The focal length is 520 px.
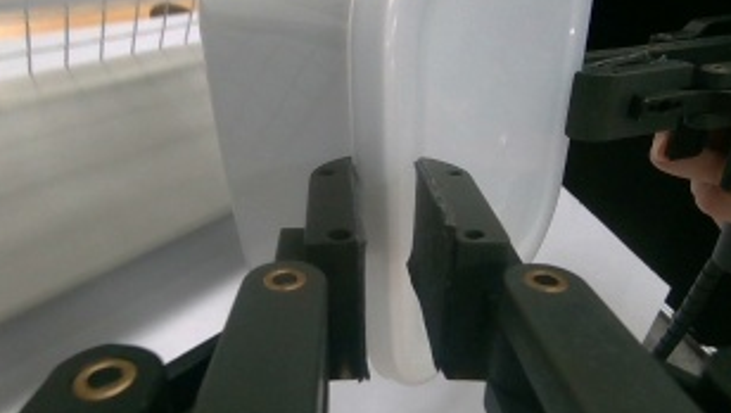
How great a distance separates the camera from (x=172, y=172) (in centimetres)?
34.4

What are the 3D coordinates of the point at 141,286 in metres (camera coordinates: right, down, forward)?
(-0.135, 0.048, 0.303)

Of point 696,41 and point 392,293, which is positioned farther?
point 696,41

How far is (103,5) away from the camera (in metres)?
0.372

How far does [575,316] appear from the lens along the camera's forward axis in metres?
0.066

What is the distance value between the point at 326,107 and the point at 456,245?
0.056m

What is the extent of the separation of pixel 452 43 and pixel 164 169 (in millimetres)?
260

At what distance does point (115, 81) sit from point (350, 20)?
32.3cm

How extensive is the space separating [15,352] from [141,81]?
0.211m

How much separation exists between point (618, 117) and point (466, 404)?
0.810 feet

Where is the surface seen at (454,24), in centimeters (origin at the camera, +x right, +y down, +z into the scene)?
(2.3, -4.7, 13.5)

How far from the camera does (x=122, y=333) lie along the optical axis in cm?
28.3

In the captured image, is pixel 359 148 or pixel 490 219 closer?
pixel 490 219

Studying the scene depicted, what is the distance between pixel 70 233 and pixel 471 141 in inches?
9.43

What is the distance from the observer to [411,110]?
4.51 inches

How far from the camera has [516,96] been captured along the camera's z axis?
17.6 centimetres

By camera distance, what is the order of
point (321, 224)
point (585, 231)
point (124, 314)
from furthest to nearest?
1. point (585, 231)
2. point (124, 314)
3. point (321, 224)

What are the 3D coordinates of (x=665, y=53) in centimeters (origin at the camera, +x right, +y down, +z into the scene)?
(11.6, -5.9, 20.2)

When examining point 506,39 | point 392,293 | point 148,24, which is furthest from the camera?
point 148,24

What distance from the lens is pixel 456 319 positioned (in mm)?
83

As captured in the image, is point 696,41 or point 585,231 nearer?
point 696,41

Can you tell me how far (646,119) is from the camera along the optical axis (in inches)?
6.96

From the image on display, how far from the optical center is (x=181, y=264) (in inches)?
12.71
